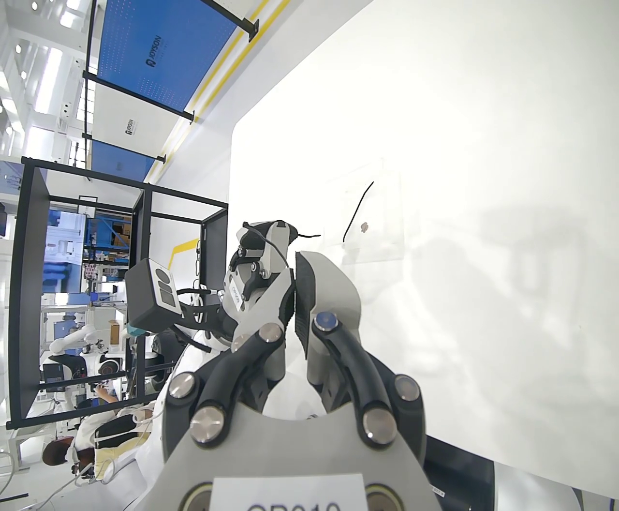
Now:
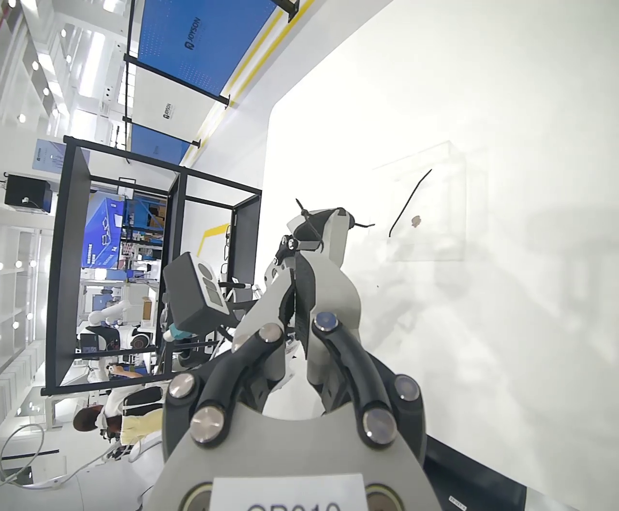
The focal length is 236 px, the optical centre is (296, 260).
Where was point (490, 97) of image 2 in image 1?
[416, 119]
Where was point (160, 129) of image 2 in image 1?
[123, 145]
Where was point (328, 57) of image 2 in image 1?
[283, 81]
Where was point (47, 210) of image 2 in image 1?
[2, 233]
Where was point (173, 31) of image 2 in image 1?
[134, 48]
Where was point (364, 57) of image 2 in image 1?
[315, 82]
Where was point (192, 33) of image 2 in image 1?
[153, 51]
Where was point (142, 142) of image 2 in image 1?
[104, 158]
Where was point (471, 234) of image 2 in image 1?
[407, 236]
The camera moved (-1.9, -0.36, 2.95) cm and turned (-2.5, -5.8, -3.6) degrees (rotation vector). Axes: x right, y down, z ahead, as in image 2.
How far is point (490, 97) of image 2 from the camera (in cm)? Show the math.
Match in image 1: (416, 119)
Lens distortion: too large to triangulate
Depth by eye ≈ 22.5 cm
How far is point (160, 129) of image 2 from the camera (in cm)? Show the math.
Match in image 1: (123, 145)
Lens distortion: too large to triangulate
Depth by eye ≈ 359.9 cm
